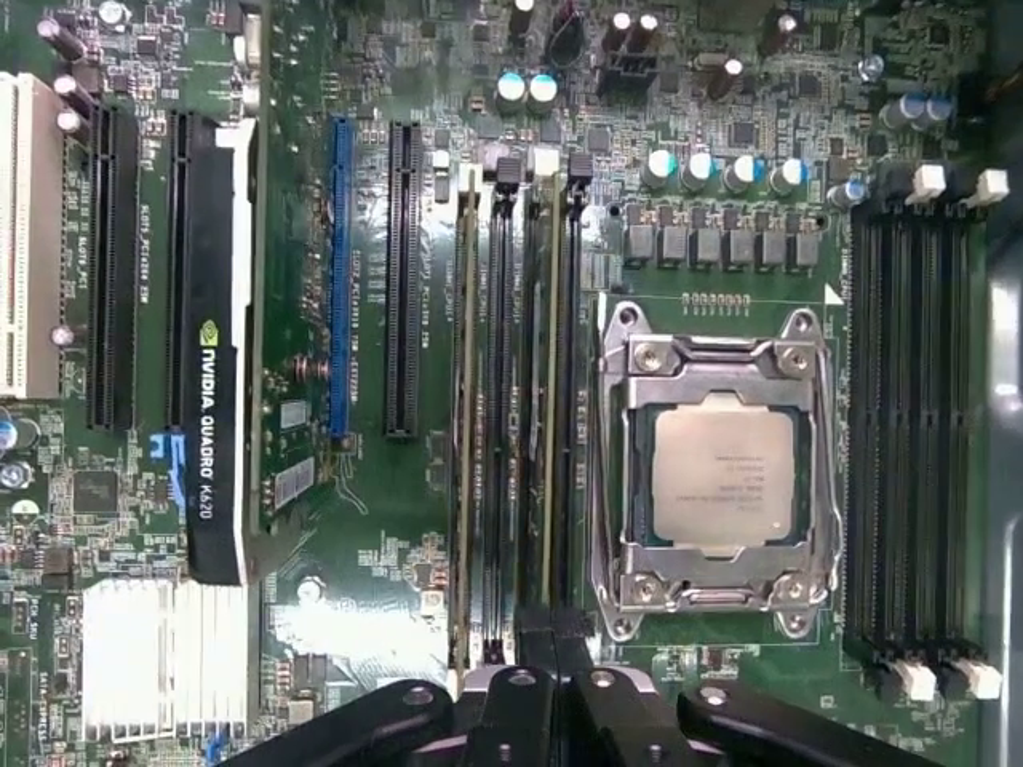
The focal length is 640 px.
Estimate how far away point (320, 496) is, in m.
0.184
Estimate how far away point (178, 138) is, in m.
0.173
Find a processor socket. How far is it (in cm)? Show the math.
Pixel: (715, 464)
Opposite edges: (595, 468), (833, 468)
Apparent span = 833 - 595 = 238 px
Actual span ≈ 7.5 cm
Distance from the camera = focal length * actual span / apparent span = 640 * 7.5 / 238 = 20.2 cm
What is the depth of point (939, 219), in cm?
19.5
